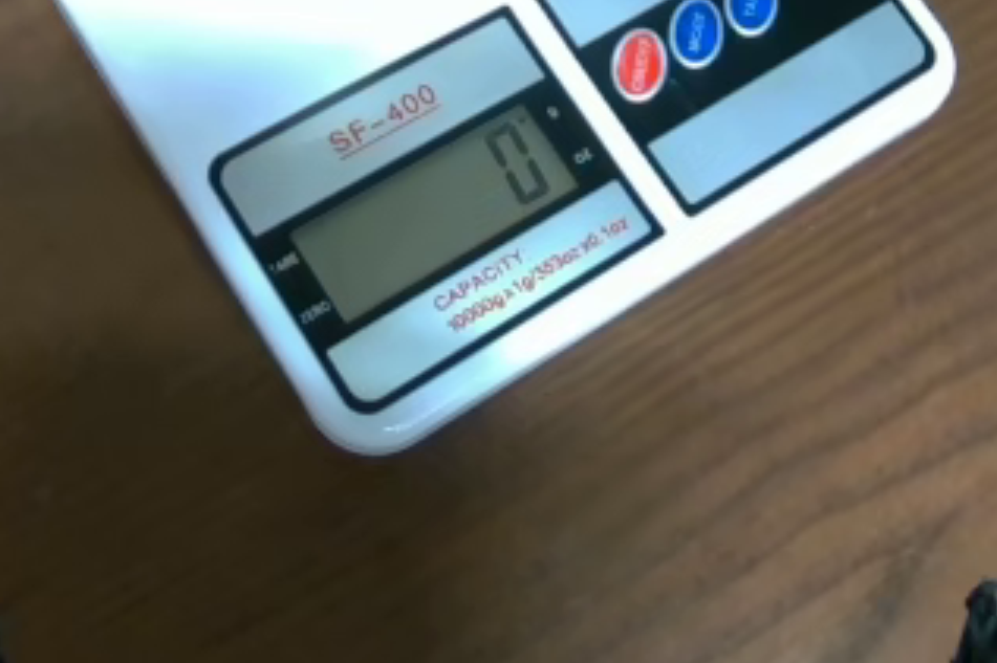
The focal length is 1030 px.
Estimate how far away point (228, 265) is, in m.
0.183
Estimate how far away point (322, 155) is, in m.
0.190
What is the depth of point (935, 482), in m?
0.195
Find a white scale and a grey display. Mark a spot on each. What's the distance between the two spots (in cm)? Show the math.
White scale: pixel (470, 120), depth ≈ 19.5 cm
Grey display: pixel (479, 183), depth ≈ 19.2 cm
Difference across the image ≈ 1.2 cm
Depth difference = 19.5 − 19.2 = 0.3 cm
Straight-line distance = √(difference across the image² + depth difference²) = √(1.2² + 0.3²) = 1.2 cm
